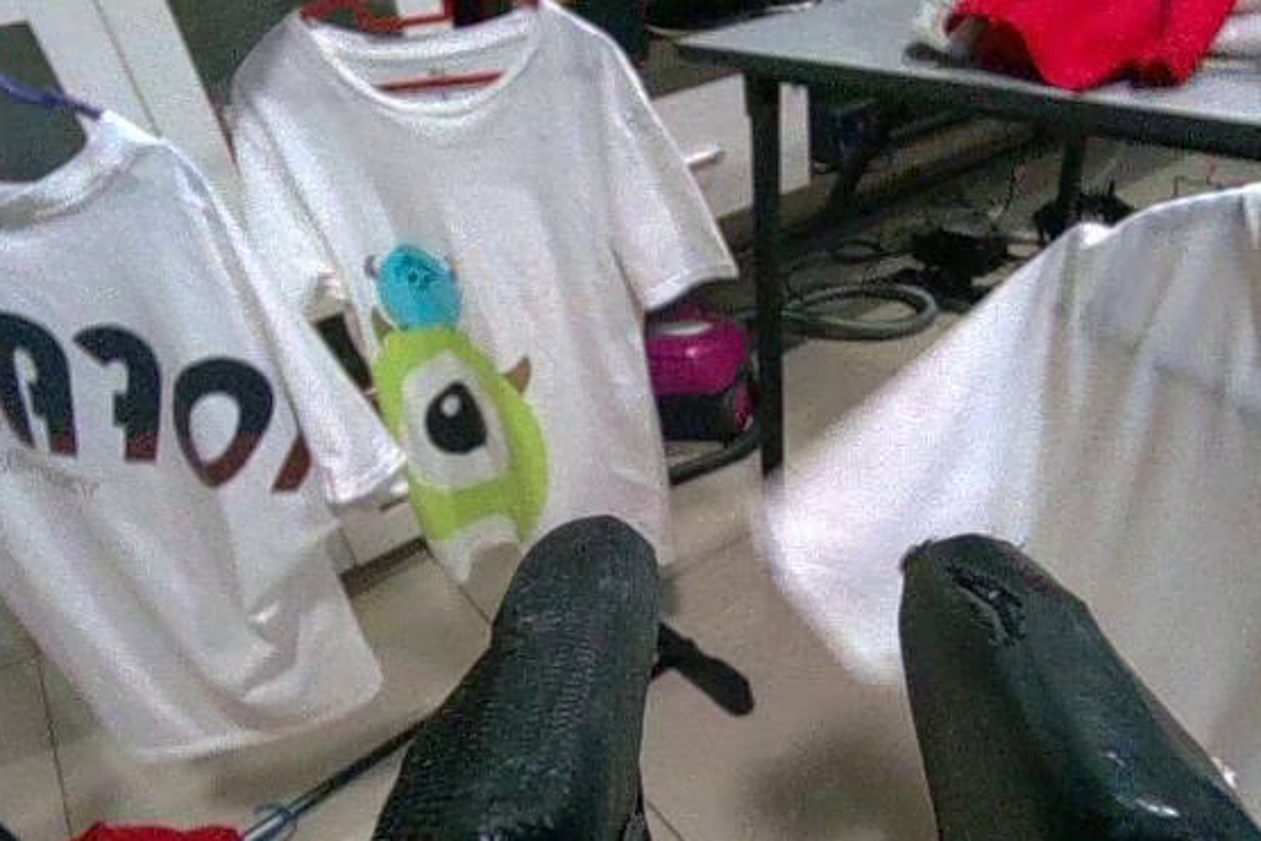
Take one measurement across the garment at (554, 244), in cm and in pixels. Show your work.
Real size ≈ 32.8 cm
Opposite edges: (363, 352), (685, 171)
Apparent size = √((685 − 363)² + (352 − 171)²) = 369 px
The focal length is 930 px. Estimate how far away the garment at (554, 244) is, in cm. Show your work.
Distance from the camera = focal length × real size / apparent size = 930 × 32.8 / 369 = 82.7 cm
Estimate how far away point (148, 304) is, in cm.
57.8
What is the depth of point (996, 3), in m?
0.623
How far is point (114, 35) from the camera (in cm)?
85.2
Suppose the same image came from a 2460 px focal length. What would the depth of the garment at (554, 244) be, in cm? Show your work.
Distance from the camera = focal length × real size / apparent size = 2460 × 32.8 / 369 = 218.7 cm
